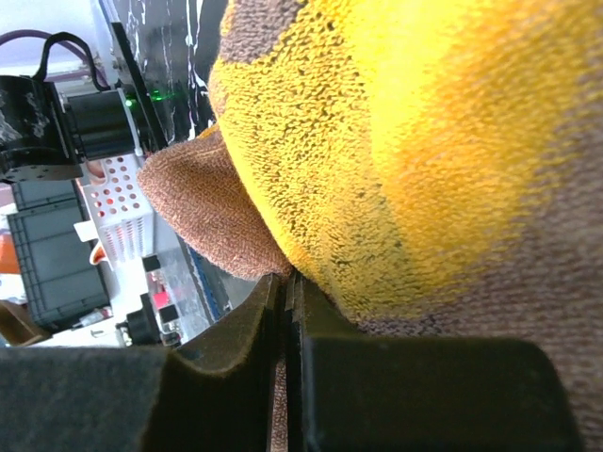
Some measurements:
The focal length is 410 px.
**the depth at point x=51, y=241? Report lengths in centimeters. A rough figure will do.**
Looks like 226 centimeters.

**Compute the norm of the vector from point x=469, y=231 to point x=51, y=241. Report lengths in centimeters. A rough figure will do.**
I'd say 260 centimeters.

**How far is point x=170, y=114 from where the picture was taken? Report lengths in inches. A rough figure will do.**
It's about 12 inches away.

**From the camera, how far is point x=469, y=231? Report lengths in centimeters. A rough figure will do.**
Around 6 centimeters.

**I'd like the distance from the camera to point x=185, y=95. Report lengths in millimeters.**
Roughly 251 millimeters.

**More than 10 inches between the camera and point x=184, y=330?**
yes

